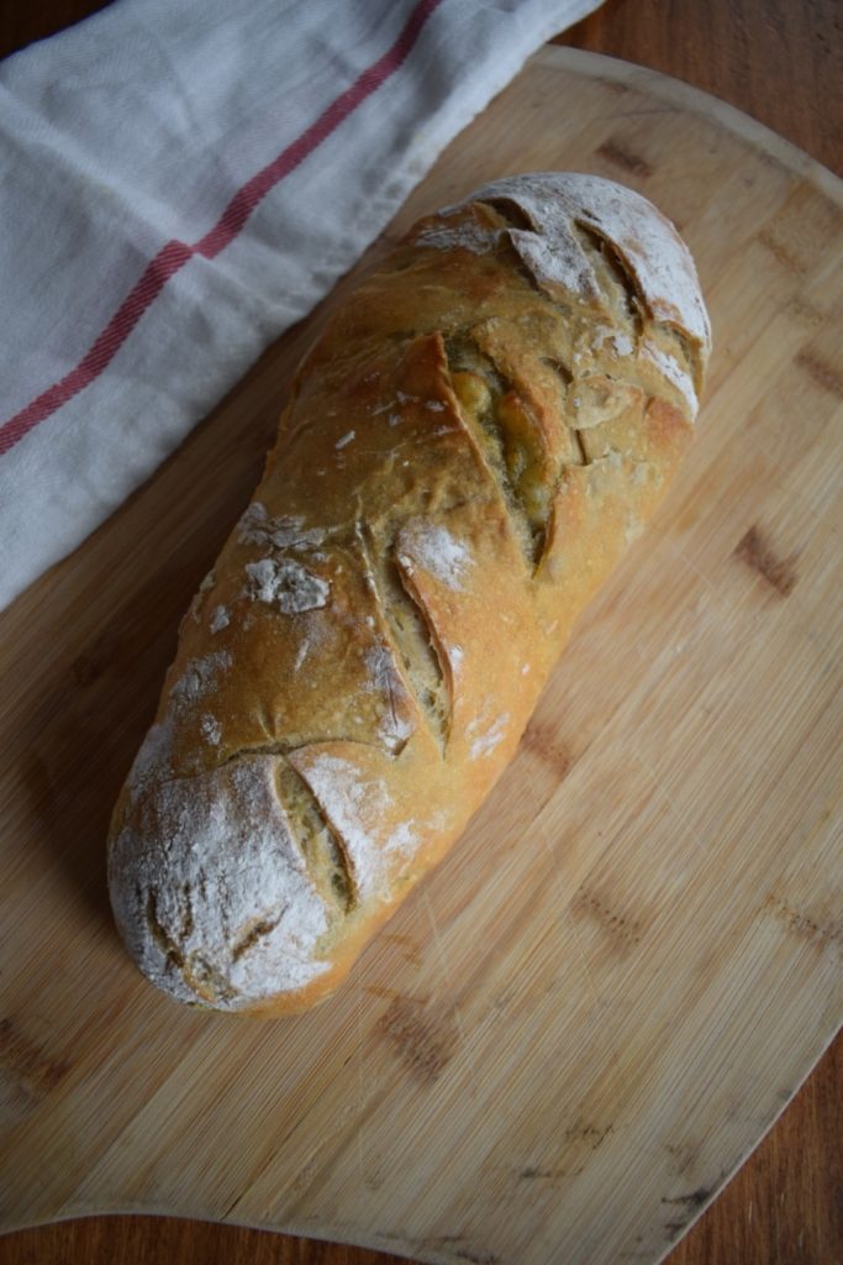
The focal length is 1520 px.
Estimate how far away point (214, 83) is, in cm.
57.6
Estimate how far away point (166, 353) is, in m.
0.550
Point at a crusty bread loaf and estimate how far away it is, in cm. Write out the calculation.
Pixel: (406, 584)
Edge pixels: (178, 996), (615, 187)
Size in the image = √((615 − 178)² + (996 − 187)²) = 919 px
Actual size ≈ 27.5 cm
Distance = focal length × actual size / size in the image = 1520 × 27.5 / 919 = 45.5 cm
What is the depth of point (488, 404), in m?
0.468
